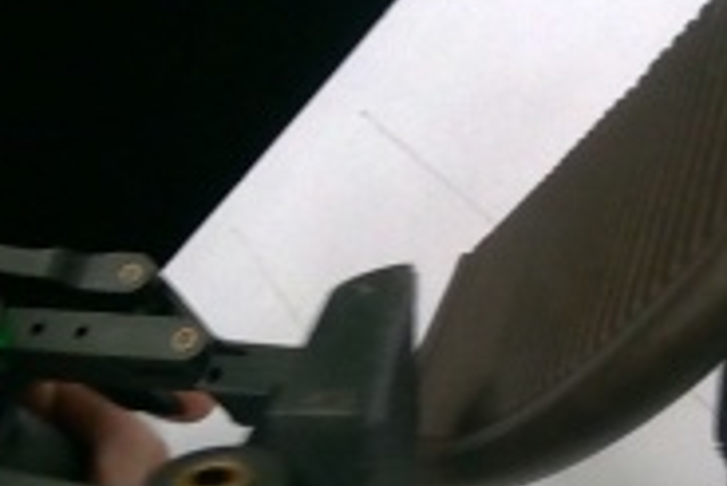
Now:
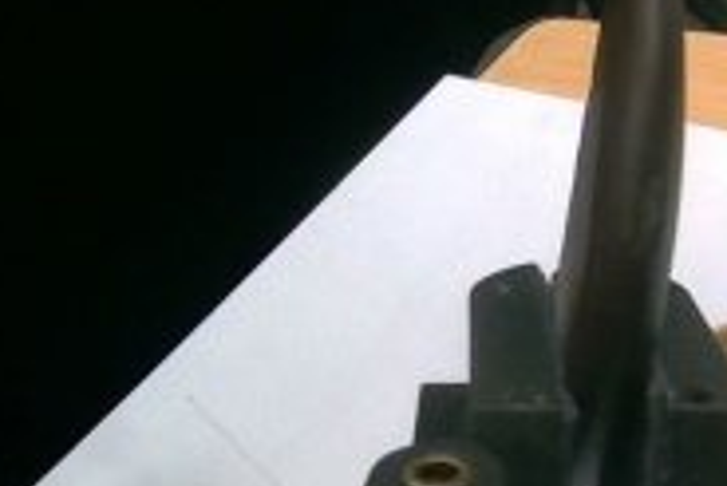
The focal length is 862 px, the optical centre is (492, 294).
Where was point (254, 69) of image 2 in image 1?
out of view
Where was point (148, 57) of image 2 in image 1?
out of view
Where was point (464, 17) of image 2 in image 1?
out of view
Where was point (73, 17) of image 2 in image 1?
out of view
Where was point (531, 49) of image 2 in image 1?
out of view
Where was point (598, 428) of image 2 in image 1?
on the gripper
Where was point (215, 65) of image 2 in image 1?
out of view
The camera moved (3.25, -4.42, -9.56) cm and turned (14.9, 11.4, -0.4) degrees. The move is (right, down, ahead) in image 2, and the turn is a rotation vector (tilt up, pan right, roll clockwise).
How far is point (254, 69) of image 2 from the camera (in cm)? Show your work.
Same point in image 1: out of view, so can't triangulate
Depth by eye ≈ 122.1 cm
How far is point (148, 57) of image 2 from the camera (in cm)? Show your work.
Same point in image 1: out of view, so can't triangulate
Depth by eye ≈ 111.5 cm
